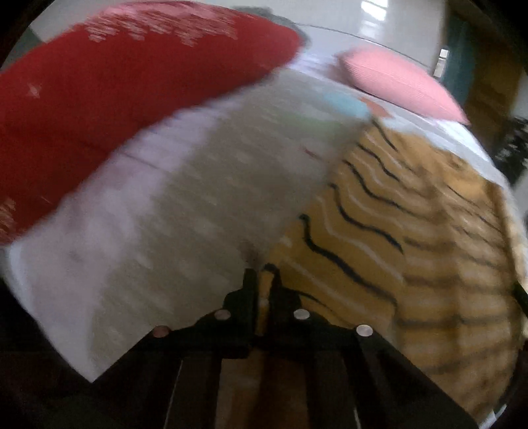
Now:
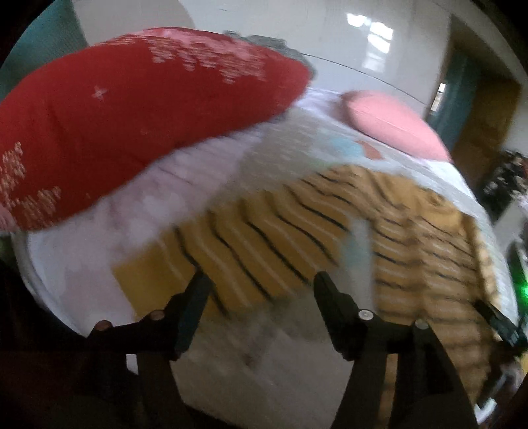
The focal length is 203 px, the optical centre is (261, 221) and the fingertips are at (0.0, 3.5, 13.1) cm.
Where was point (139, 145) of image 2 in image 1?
[93, 132]
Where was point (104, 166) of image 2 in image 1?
[57, 165]
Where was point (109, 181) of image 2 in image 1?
[68, 179]
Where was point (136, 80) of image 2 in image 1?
[75, 66]
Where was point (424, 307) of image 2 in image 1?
[456, 307]
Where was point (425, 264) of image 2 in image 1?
[456, 246]
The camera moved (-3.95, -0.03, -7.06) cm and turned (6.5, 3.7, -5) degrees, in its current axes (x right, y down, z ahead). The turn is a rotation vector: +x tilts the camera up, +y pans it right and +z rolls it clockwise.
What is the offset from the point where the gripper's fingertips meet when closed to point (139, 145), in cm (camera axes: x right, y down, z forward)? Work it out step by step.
In image 1: (93, 132)
Lens distortion: too large to triangulate
Depth ≈ 23.9 cm
Right of the camera ≈ -17.6 cm
Down from the camera ≈ -11.0 cm
Offset = (right, down, depth) - fingertips = (-17.6, -11.0, 23.9) - (0.0, 3.5, 13.1) = (-17.6, -14.5, 10.8) cm
Is that point where the fingertips would close? no
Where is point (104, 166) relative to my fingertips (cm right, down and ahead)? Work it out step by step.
In image 1: (57, 165)
Lens distortion: too large to triangulate
Depth ≈ 20.2 cm
Right of the camera ≈ -20.8 cm
Down from the camera ≈ -7.3 cm
Offset = (right, down, depth) - fingertips = (-20.8, -7.3, 20.2) - (0.0, 3.5, 13.1) = (-20.8, -10.8, 7.1) cm
Is that point where the fingertips would close? no
